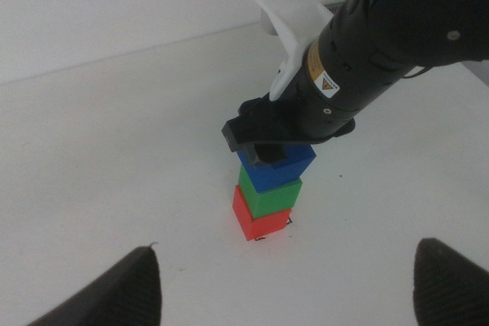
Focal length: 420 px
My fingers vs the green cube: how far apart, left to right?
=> Approximately 0.2 inches left.
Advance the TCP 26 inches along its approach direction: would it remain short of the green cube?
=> no
